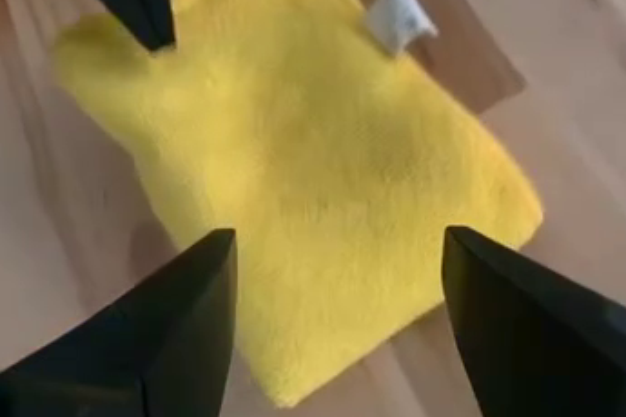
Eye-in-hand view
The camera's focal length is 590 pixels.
Determine the lateral and vertical displacement of the end effector required to align it with the white tag in the gripper frame. Use a full sentence.
=> Centering the claw on the white tag means moving it 0.028 m right and 0.027 m up.
How far should the hand move laterally to line up with the yellow towel at (302, 144)? Use a full sentence.
=> Taken left-right from the claw, the yellow towel at (302, 144) is located 0.006 m left.
depth from camera for the white tag
Use a full sentence.
=> In this image, the depth of the white tag is roughly 0.204 m.
In the approach direction, what's the distance between the fingertips and the yellow towel at (302, 144)? Use a full sentence.
=> Along the tool axis, the yellow towel at (302, 144) sits beyond the tool tip by 0.096 m.
